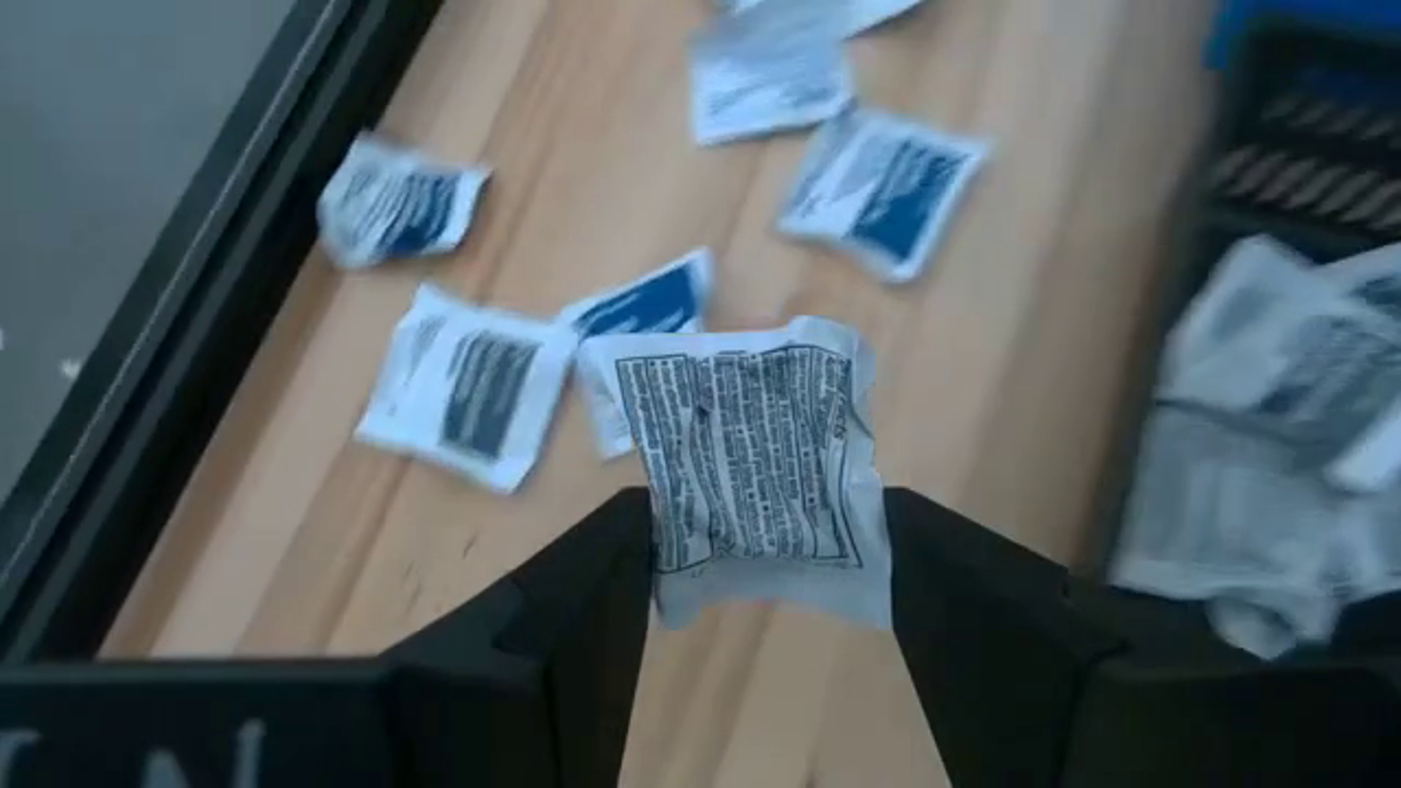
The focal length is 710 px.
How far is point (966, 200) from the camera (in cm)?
20.7
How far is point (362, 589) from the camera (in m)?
0.199
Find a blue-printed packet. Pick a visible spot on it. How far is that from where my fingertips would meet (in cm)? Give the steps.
Where the fingertips would meet: pixel (772, 524), depth ≈ 11.0 cm
Blue-printed packet: pixel (887, 171), depth ≈ 21.1 cm
Ahead = object depth − fingertip depth = 21.1 − 11.0 = 10.1 cm
Right of the fingertips ≈ 4.4 cm
Down from the fingertips ≈ -8.7 cm
Straight-line distance = √(ahead² + right² + down²) = √(10.1² + 4.4² + (-8.7)²) = 14.0 cm
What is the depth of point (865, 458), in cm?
10.6
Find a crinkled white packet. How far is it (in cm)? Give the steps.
Location: (740, 401)
Opposite edges: (723, 334), (748, 597)
Apparent span = √((748 − 723)² + (597 − 334)²) = 264 px
Physical span ≈ 4.0 cm
Distance = focal length × physical span ÷ apparent span = 710 × 4.0 ÷ 264 = 10.8 cm
